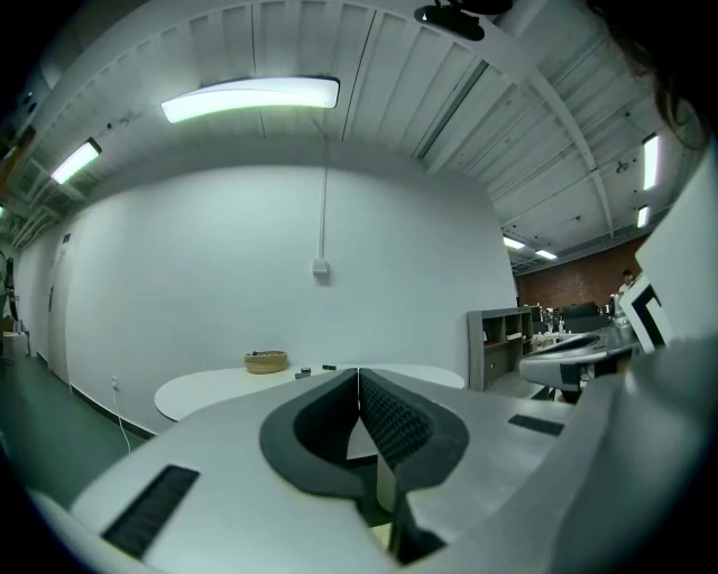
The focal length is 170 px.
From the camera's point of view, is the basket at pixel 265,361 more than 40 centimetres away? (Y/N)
Y

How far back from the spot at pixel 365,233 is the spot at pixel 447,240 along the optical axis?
Looks like 19.3 centimetres.

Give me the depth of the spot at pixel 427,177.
I'd say 148.9 centimetres.

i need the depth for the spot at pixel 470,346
About 117.1 centimetres from the camera.

